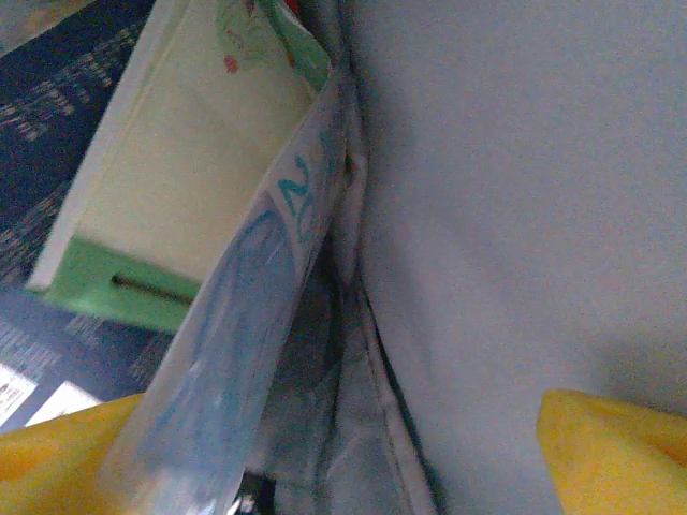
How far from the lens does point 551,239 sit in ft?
0.345

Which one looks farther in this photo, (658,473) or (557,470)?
(557,470)

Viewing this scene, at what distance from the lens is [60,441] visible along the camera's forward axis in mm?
71

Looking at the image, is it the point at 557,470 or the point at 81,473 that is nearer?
the point at 81,473

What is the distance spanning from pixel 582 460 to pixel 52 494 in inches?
3.48

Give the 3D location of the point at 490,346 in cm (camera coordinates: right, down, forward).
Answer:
(4.8, 3.0, 14.0)

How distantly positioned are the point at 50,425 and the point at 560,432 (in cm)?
9.8

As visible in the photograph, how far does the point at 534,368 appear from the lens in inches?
4.72

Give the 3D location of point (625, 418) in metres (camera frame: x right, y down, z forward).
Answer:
(0.050, 0.029, 0.074)

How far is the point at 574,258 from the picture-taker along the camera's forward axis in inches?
3.90

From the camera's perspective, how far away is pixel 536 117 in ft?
0.338

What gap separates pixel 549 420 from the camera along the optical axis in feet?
0.293

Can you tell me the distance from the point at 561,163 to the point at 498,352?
6.5cm

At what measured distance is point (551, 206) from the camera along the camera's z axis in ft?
0.339

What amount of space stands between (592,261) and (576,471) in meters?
0.044

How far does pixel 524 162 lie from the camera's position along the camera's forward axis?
0.110 metres

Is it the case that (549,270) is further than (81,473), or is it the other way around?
(549,270)

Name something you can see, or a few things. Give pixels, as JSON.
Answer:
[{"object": "pale blue-white packet", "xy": [232, 322]}]
